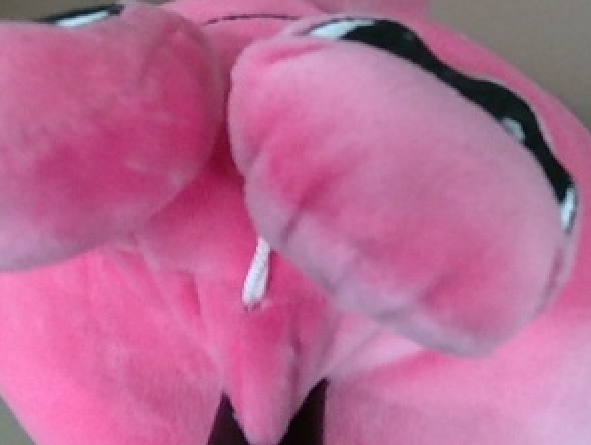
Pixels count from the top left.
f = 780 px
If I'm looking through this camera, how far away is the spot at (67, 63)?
13.1 centimeters
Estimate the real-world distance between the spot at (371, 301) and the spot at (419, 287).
0.8 centimeters
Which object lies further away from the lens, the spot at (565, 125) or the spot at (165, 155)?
the spot at (565, 125)
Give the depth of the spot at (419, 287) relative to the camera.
12.2 centimeters
